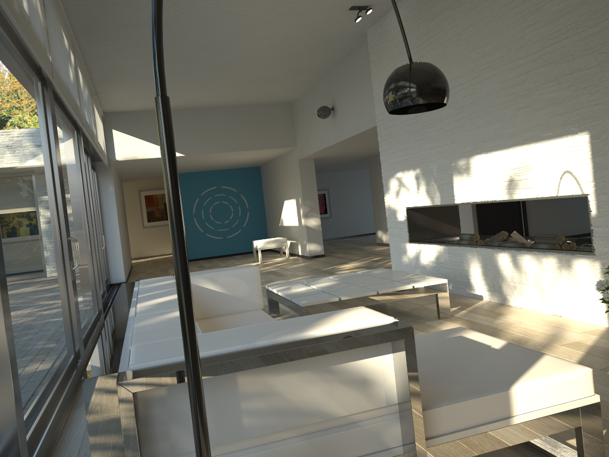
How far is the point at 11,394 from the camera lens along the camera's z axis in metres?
1.96

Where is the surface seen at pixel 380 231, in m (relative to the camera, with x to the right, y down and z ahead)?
(1.67, 0.22, 11.56)

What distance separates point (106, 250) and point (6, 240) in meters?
7.31

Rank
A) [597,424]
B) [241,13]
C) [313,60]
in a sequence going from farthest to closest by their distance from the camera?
[313,60] > [241,13] > [597,424]

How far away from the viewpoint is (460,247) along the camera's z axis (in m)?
4.99

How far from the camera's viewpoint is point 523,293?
4.22 metres

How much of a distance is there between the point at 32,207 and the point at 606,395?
119 inches

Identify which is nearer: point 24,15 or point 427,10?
point 24,15

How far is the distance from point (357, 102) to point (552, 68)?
150 inches

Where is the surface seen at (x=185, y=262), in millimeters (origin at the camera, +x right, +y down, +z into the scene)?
(-200, 68, 885)

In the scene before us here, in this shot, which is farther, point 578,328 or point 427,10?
point 427,10

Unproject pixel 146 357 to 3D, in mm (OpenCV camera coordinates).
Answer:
(-415, 355, 1382)

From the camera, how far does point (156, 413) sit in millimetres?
1329

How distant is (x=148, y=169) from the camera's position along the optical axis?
37.1 feet

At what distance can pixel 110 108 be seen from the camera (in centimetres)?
894

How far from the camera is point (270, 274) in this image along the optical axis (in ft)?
27.8

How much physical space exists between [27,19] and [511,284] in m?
3.93

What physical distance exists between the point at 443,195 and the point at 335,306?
190 centimetres

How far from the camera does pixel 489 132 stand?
14.5 ft

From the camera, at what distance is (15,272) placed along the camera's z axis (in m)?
2.38

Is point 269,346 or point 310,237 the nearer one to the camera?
point 269,346

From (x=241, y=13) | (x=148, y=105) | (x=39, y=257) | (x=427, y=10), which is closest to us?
(x=39, y=257)

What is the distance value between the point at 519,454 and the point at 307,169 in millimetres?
8620
